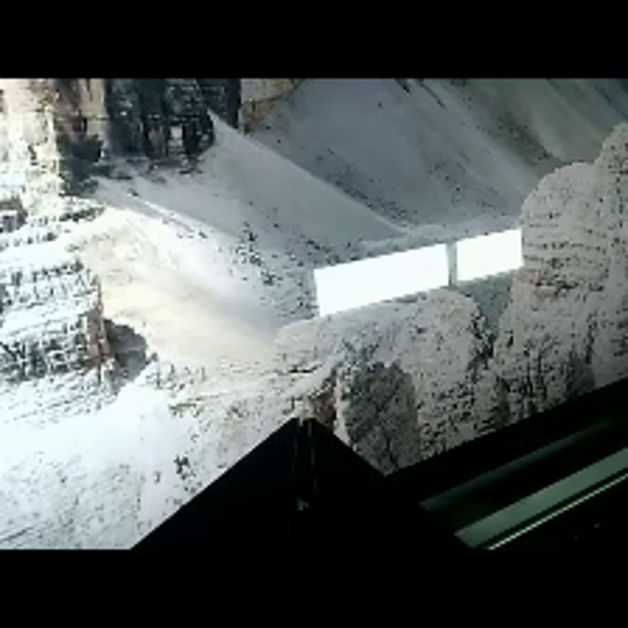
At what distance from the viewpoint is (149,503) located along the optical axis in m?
0.482

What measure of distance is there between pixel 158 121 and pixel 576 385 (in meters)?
0.512

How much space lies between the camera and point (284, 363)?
523mm

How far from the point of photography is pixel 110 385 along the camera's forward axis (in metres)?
0.454

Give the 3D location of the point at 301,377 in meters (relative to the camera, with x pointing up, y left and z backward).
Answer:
(-0.042, -0.007, -0.533)

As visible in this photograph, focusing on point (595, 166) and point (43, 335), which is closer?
point (43, 335)

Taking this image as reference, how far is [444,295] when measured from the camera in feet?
1.952

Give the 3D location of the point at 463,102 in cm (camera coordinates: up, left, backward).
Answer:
(19.1, -14.7, -57.7)

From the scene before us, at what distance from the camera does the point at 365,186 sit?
1.761 ft

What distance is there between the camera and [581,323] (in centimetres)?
69.9

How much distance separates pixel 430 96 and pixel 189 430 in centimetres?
33.3

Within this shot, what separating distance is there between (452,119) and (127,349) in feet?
1.097

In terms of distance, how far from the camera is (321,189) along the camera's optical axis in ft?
1.693

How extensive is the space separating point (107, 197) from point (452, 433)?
0.379m

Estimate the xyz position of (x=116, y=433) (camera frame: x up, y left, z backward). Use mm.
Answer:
(-75, 121, -462)

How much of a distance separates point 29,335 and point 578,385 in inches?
21.86

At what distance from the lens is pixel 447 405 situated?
2.023 feet

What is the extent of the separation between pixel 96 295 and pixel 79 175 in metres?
0.077

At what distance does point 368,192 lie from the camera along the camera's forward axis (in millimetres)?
538

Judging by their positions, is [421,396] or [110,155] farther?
[421,396]
